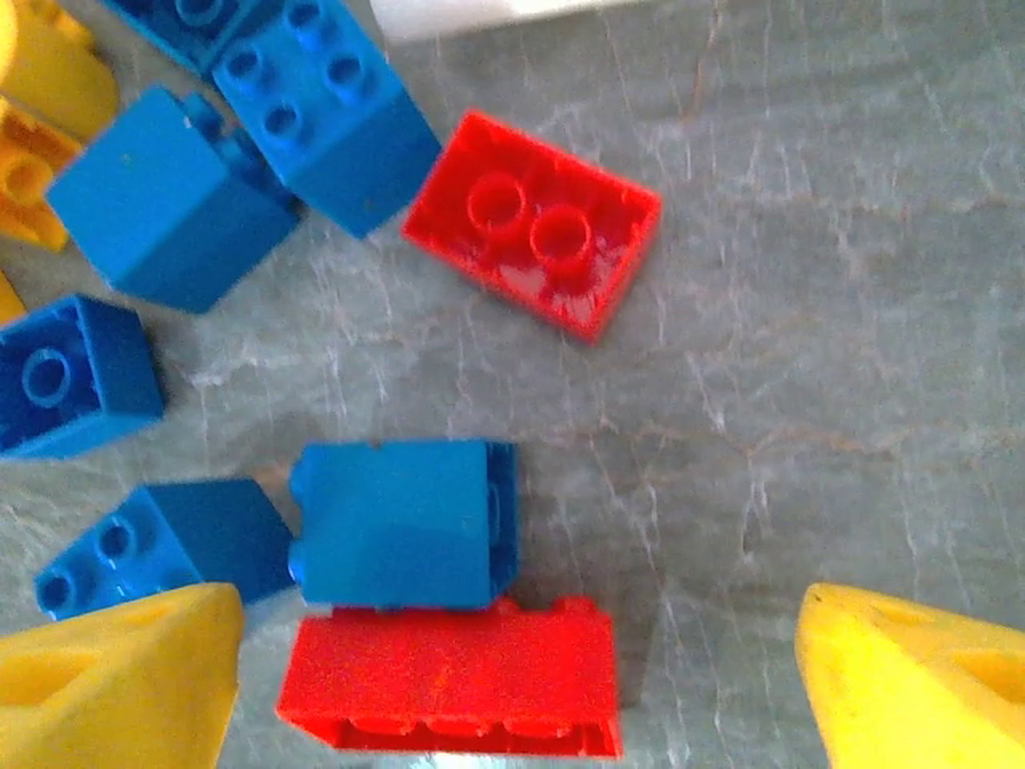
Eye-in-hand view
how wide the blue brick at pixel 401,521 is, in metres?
roughly 0.032 m
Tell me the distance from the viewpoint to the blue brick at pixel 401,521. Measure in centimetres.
roughly 12.1 cm
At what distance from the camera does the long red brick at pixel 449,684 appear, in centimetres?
roughly 11.4 cm
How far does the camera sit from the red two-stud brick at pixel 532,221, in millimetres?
roughly 136 mm
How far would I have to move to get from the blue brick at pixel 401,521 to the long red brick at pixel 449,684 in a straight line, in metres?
roughly 0.031 m
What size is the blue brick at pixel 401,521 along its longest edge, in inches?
roughly 1.8 in
